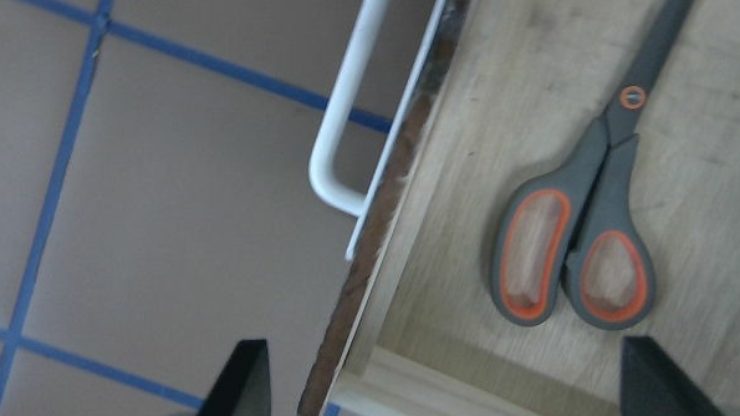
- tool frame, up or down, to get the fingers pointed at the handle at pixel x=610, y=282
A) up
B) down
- B) down
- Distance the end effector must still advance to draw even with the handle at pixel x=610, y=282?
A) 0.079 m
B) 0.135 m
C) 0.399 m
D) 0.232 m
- B) 0.135 m
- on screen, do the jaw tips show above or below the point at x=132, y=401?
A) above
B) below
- A) above
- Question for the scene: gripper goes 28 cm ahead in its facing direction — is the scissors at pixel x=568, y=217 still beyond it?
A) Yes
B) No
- B) No
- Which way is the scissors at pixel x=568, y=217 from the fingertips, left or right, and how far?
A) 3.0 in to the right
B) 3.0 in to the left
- A) 3.0 in to the right
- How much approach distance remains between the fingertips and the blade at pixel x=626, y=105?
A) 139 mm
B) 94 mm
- A) 139 mm
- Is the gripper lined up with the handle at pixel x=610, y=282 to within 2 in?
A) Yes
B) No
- B) No
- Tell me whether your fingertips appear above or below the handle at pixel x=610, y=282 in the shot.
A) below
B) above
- A) below
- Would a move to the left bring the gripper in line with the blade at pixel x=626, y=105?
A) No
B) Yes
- A) No
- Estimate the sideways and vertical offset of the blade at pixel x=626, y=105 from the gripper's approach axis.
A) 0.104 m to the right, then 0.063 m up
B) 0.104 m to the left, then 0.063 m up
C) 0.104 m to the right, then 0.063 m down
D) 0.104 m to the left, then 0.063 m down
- A) 0.104 m to the right, then 0.063 m up
